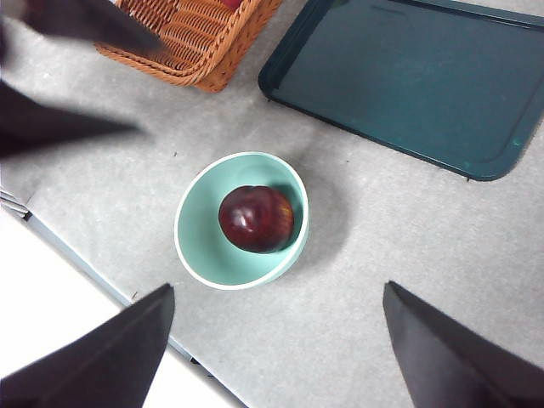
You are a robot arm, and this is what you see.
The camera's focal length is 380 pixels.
the bowl at pixel x=204, y=247 horizontal offset from tool tip: left by 6.5 centimeters
the plum at pixel x=255, y=218 horizontal offset from tool tip: left by 1.9 centimeters
axial distance tip to the bowl at pixel x=204, y=247: 19.4 centimeters
